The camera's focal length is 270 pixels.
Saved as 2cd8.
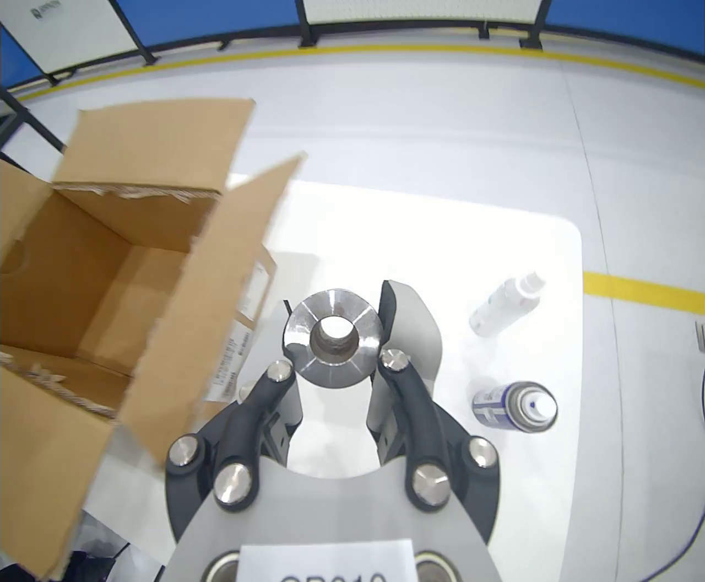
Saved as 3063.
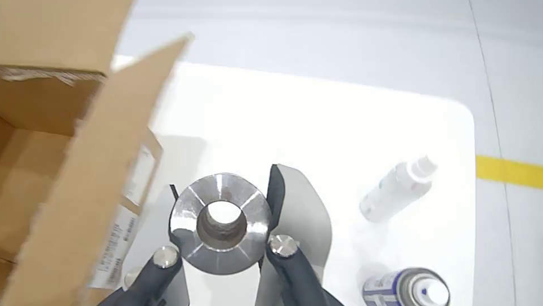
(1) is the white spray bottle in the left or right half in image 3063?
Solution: right
